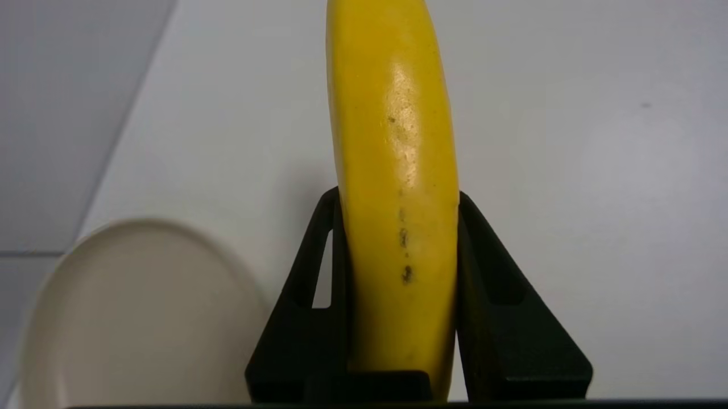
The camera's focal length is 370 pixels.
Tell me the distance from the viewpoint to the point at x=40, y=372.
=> Depth: 29.4 centimeters.
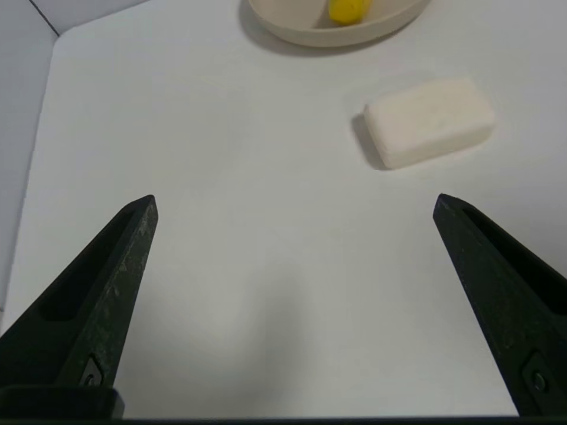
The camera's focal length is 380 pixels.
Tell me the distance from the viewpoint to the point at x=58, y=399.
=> Depth: 5.5 centimeters.
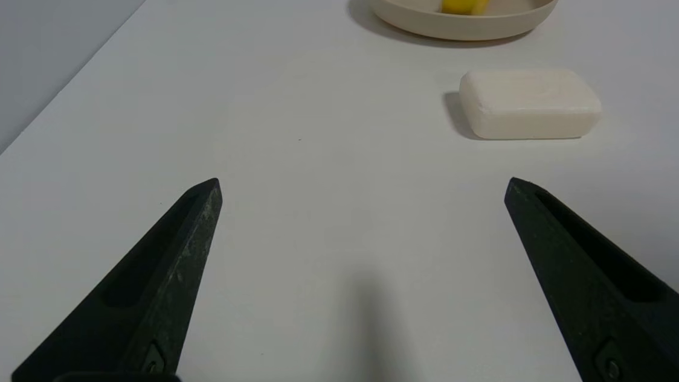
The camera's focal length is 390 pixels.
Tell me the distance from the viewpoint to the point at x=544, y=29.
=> Depth: 40.3 centimeters.
